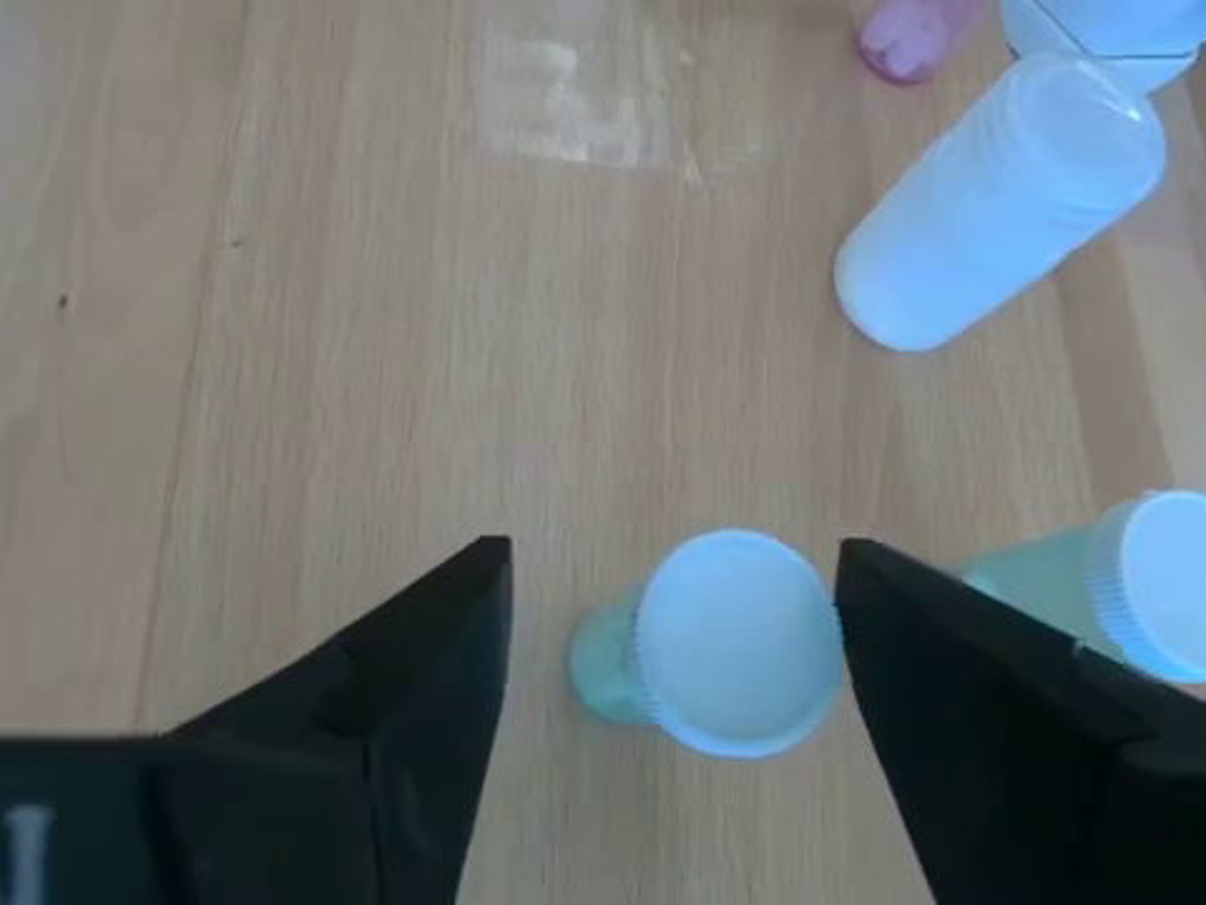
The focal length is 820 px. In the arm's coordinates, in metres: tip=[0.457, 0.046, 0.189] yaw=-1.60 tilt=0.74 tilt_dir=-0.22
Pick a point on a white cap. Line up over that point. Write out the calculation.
White cap: pixel (732, 639)
Spot straight below the gripper: (678, 591)
Offset right in the picture: about 0.002 m
Offset up in the picture: about -0.008 m
Picture right, in the arm's axes = (cos(yaw), sin(yaw)) = (cos(-1.60), sin(-1.60)) = (-0.029, -1.000)
Picture up, in the arm's axes = (-sin(yaw), cos(yaw)) = (1.000, -0.029)
Move = offset right * picture right + offset up * picture up = 0.002 * (-0.029, -1.000) + (-0.008) * (1.000, -0.029) = (-0.008, -0.002) m
New position = tip + move = (0.457, 0.046) + (-0.008, -0.002) = (0.449, 0.044) m
Length of the move = sqrt((-0.008)^2 + (-0.002)^2) = 0.008 m
Lined up before the move (within 0.02 m)? 0.008 < 0.02, so yes
